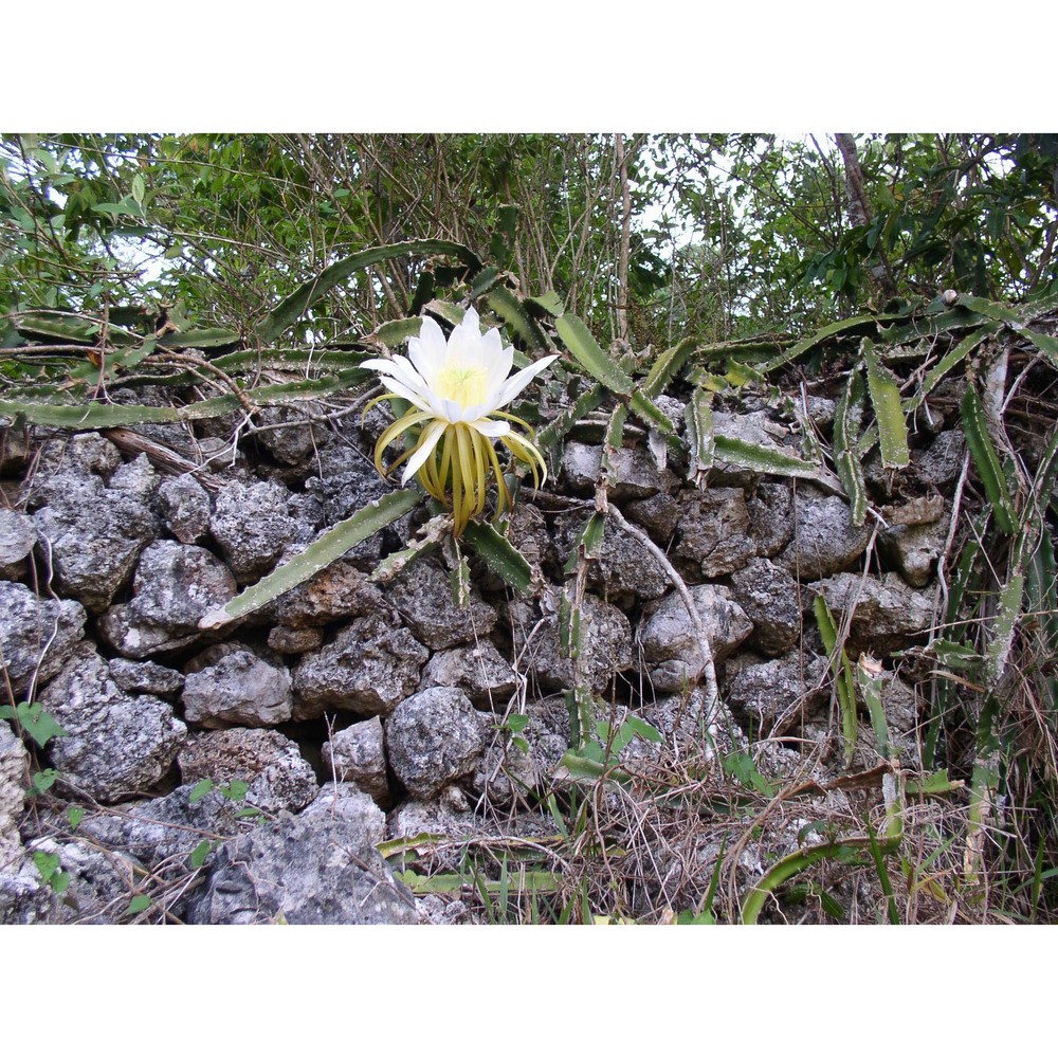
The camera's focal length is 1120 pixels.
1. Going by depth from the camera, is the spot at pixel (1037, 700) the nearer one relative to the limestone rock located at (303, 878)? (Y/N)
N
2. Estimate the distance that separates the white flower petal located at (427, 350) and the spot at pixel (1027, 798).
102.8 centimetres
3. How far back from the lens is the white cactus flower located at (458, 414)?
145.3 centimetres
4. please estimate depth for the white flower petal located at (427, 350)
150.2 centimetres
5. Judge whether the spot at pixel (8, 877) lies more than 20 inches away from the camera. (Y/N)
Y
